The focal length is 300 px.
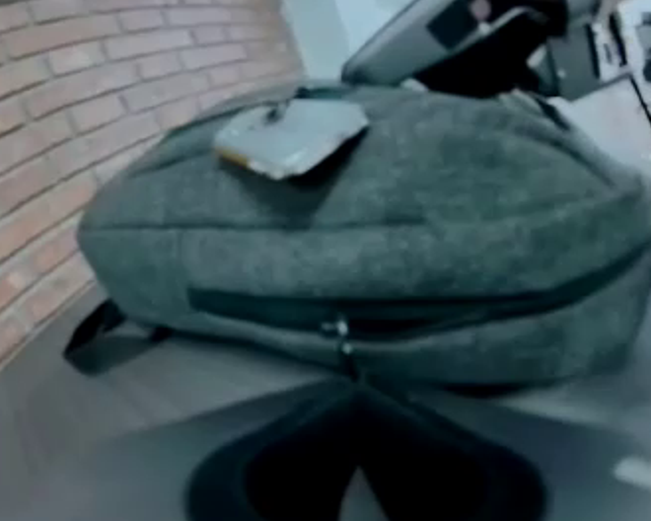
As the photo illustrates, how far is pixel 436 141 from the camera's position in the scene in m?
0.092

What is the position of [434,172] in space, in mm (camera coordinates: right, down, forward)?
(37, -30, 95)

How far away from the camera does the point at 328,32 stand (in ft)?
2.835

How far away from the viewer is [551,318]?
3.60 inches

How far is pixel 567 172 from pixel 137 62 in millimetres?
745

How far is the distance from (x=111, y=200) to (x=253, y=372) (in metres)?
0.163

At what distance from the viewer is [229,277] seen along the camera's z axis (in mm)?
139

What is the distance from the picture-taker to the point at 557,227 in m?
0.082

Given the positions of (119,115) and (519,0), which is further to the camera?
(119,115)

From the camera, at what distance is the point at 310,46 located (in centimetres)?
91.7

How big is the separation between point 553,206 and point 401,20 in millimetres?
116

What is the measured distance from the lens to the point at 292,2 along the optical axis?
2.742 ft

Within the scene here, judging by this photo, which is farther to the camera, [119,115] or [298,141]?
[119,115]

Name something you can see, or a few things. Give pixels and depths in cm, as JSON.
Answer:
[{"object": "backpack", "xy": [389, 231], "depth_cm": 10.3}]

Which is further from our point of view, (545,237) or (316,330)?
(316,330)

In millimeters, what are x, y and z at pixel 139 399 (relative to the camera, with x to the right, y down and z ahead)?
(-146, 111, 206)

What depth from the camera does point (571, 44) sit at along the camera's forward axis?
0.339 ft

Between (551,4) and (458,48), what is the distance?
0.052 m
